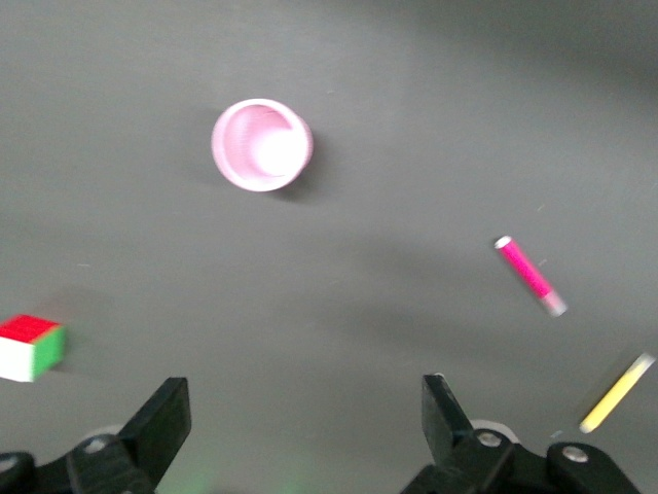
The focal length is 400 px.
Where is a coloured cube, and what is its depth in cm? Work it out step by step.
Position in the image: (28, 348)
Edges: (32, 316), (32, 381)
Apparent span = 381 − 316 = 65 px
Physical span ≈ 8.9 cm
Depth = focal length × physical span ÷ apparent span = 400 × 8.9 ÷ 65 = 54.8 cm
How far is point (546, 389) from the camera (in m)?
0.56
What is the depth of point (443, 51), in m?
0.45
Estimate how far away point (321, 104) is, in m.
0.47
